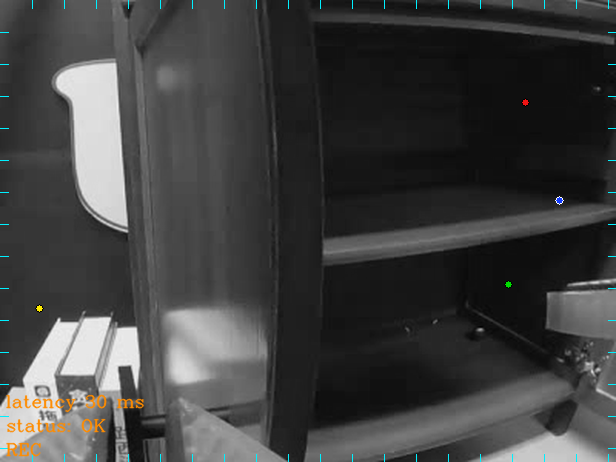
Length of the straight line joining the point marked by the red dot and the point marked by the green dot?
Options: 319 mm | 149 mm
319 mm
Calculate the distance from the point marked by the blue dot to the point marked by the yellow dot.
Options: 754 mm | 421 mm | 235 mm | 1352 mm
754 mm
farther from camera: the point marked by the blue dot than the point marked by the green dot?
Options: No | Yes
No
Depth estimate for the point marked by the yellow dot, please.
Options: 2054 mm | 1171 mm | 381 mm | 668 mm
668 mm
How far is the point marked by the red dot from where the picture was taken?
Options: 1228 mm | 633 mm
633 mm
